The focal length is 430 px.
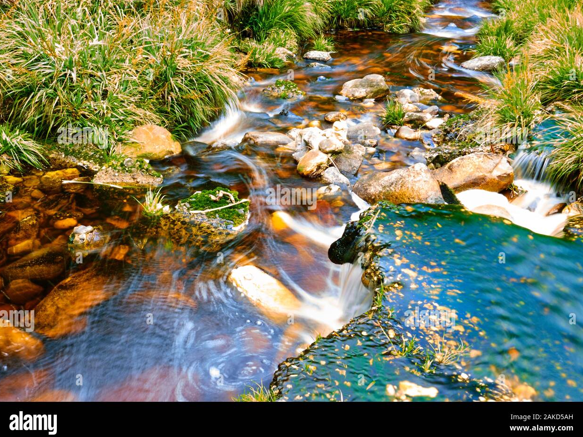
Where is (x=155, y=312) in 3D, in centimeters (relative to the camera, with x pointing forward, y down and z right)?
(434, 94, -136)

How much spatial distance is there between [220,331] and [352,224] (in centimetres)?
188

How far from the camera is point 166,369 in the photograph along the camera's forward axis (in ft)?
12.5

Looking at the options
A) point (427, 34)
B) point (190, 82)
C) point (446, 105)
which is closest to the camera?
point (190, 82)

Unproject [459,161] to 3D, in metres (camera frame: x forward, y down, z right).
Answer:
(6.43, -0.84, 2.48)

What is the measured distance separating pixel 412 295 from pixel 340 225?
211cm

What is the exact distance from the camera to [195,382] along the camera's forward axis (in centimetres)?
372

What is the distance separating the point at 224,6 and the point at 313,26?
3.36 meters

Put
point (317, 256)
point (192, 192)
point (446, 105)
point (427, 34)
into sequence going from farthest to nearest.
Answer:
point (427, 34), point (446, 105), point (192, 192), point (317, 256)

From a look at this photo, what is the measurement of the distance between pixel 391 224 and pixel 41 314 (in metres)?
3.59

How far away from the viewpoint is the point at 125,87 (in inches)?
268

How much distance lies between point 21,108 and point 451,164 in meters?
6.37

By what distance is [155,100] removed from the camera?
7238 millimetres

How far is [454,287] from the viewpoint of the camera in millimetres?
3902

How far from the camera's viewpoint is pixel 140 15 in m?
7.91

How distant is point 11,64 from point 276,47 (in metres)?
6.55

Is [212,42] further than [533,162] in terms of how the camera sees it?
Yes

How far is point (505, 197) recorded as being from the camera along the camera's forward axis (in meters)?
6.06

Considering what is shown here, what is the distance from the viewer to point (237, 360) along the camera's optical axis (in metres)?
3.91

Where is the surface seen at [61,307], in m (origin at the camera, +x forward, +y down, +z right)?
(4.23, 0.87, -2.24)

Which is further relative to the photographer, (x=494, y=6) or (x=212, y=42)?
(x=494, y=6)

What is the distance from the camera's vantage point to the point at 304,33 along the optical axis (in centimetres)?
1253
